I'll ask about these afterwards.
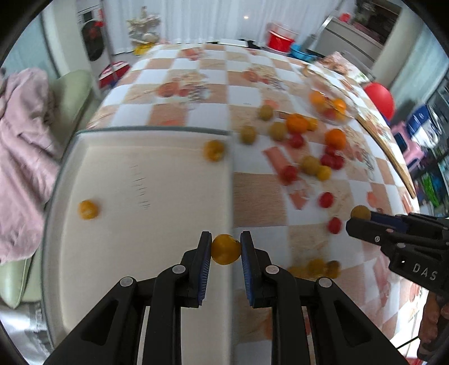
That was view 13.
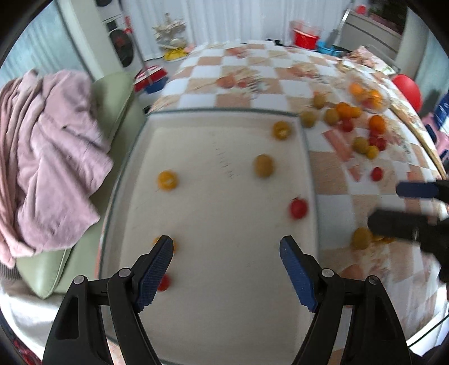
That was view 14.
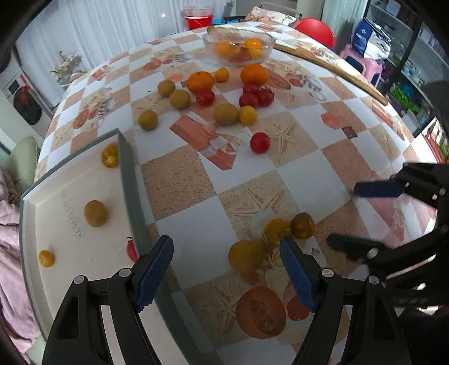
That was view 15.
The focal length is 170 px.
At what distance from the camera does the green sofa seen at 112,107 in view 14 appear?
Approximately 51.4 cm

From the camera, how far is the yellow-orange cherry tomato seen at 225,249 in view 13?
Approximately 11.0 cm

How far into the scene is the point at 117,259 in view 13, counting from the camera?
Approximately 14.4 cm

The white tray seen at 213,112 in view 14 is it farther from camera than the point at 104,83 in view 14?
No

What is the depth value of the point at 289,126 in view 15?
Approximately 18.7 cm

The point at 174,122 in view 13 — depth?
Approximately 23.5 cm

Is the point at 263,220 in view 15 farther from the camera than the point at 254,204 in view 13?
No

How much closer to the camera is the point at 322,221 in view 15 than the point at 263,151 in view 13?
8.3 cm

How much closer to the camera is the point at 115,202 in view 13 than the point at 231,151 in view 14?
4.6 cm

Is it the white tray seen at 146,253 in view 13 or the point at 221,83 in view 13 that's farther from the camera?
The point at 221,83 in view 13

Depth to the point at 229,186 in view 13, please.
Approximately 19.5 cm

